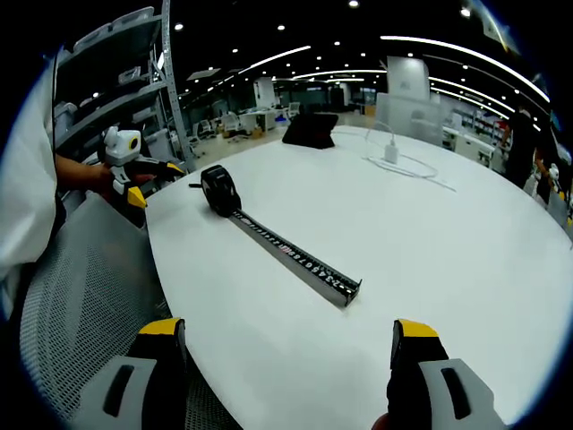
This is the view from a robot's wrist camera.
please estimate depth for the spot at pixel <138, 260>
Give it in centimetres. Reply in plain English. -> Measured from the camera, the spot at pixel <138, 260> is 25.2cm away.
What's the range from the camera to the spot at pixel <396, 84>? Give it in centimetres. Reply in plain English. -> Along the camera's viewing axis, the spot at pixel <396, 84> is 290.9cm out.
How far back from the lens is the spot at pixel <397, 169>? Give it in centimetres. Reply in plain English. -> The spot at pixel <397, 169> appears at a camera distance of 41.6cm.
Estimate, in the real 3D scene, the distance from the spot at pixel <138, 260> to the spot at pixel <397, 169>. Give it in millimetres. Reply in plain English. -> The spot at pixel <397, 169> lies at a distance from the spot at pixel <138, 260> of about 603mm.
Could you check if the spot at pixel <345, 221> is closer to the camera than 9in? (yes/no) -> No
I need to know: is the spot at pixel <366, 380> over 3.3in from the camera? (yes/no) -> Yes
